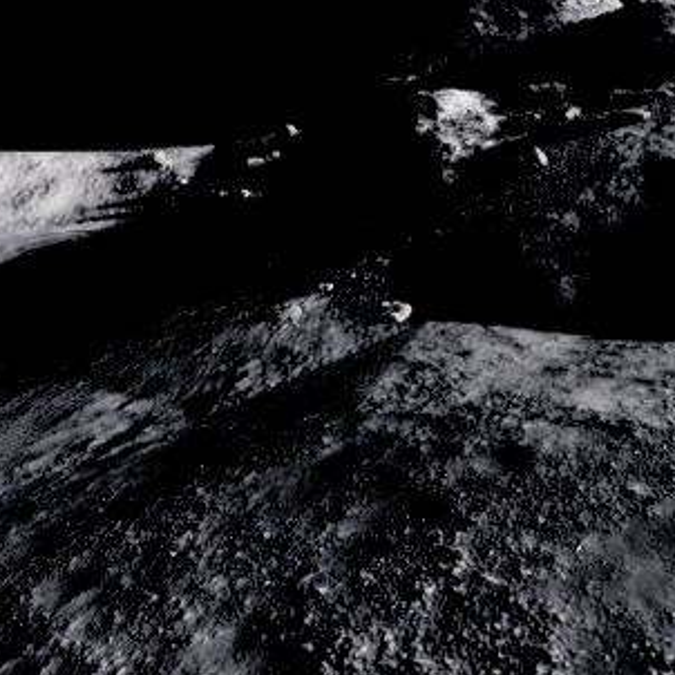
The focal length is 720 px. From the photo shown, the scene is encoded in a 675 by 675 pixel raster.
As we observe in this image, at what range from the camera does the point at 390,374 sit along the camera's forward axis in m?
11.5

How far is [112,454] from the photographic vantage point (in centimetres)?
1170

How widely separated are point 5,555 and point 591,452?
6.10 metres

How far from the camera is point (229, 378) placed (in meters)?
14.6

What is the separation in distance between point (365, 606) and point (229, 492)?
318 centimetres

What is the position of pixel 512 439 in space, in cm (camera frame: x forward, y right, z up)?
(729, 184, -107)

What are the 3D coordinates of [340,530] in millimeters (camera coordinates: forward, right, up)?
(6197, 28, -1728)

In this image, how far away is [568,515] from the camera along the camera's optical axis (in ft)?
17.8

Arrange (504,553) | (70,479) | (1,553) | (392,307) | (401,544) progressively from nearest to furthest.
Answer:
(504,553)
(401,544)
(1,553)
(70,479)
(392,307)

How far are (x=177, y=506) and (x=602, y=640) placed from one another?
5.06 meters

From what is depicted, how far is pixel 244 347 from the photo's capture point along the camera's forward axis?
53.4 ft

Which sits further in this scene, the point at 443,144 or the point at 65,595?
the point at 443,144

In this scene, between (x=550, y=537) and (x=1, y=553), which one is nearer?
(x=550, y=537)

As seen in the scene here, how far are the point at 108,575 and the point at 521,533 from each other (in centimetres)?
373

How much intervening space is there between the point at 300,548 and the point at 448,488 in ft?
4.91

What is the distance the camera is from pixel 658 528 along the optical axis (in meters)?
4.89

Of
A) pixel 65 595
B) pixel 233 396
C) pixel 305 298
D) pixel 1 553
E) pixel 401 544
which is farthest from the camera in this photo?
pixel 305 298

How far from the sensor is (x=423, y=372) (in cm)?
1144

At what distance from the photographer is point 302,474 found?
7765 millimetres

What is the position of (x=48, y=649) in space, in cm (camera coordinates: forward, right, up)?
(545, -222, -241)

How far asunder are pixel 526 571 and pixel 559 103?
29827mm

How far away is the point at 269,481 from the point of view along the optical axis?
780cm
